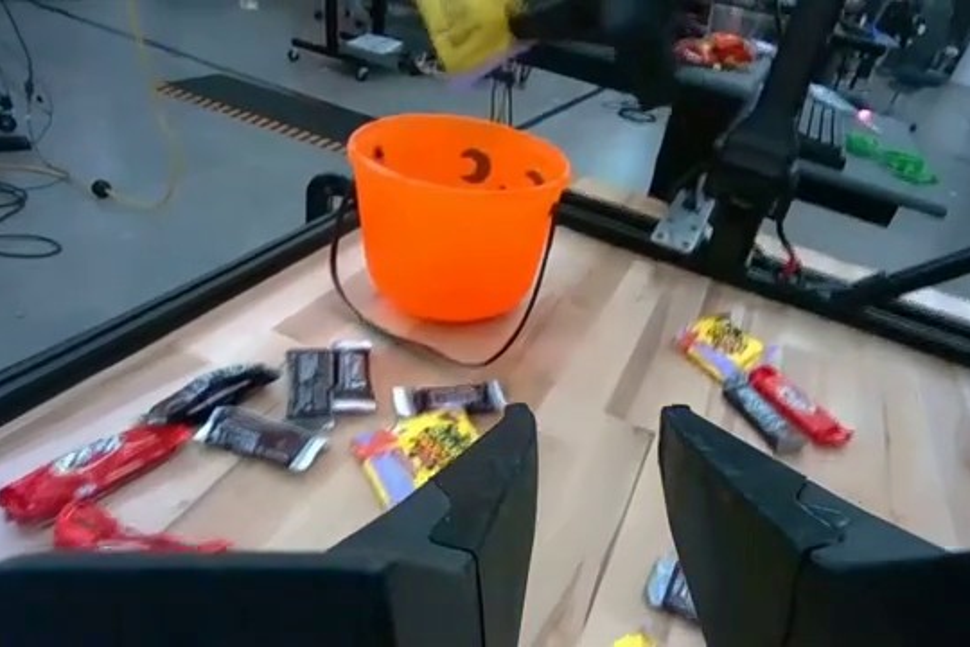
### Give the along-axis distance from the fingertip plane to the red candy at column 807, row 416. Answer in a sentence.
Measured along the approach axis, the fingertips are short of the red candy at column 807, row 416 by 32.9 centimeters.

### Give the along-axis distance from the fingertip plane to the dark brown foil-wrapped chocolate bar at column 241, row 432. Answer in a sentence.
Measured along the approach axis, the fingertips are short of the dark brown foil-wrapped chocolate bar at column 241, row 432 by 22.3 centimeters.

### Which way to the red candy at column 807, row 416 from the tool tip, left or right? Answer in a sentence.
Horizontally, the red candy at column 807, row 416 is offset from the gripper to the right.

### On the wrist camera, does the arm need to shift up or down to be pointed dead at the dark brown foil-wrapped chocolate bar at column 241, row 432? Answer in a sentence.
Going by the hand-eye camera, the hand must shift toward the dark brown foil-wrapped chocolate bar at column 241, row 432 down.

### The gripper must shift which way to line up with the dark brown foil-wrapped chocolate bar at column 241, row 432, left or right? Answer in a sentence.
With respect to the fingers, the dark brown foil-wrapped chocolate bar at column 241, row 432 is located on the left.

